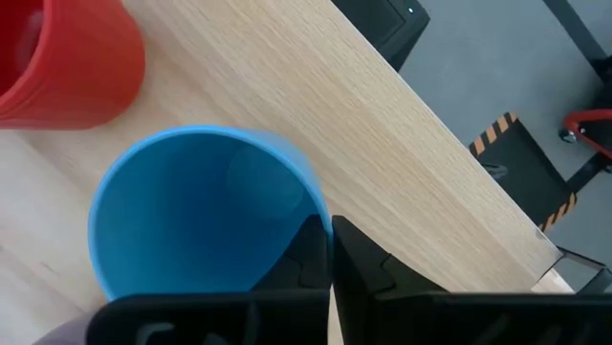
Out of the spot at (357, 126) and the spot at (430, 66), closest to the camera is the spot at (357, 126).
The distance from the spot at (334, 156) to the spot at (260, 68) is 7.3 cm.
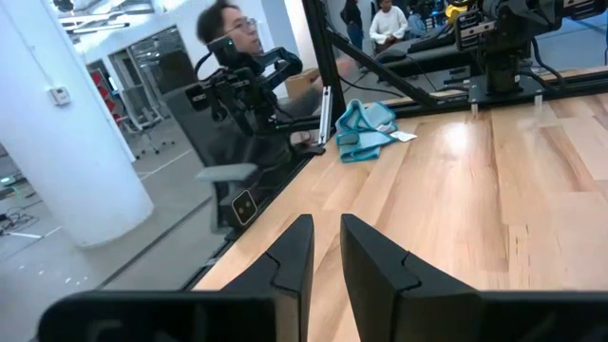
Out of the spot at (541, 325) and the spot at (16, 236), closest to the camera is the spot at (541, 325).
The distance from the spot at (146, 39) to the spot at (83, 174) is 313.7 cm.
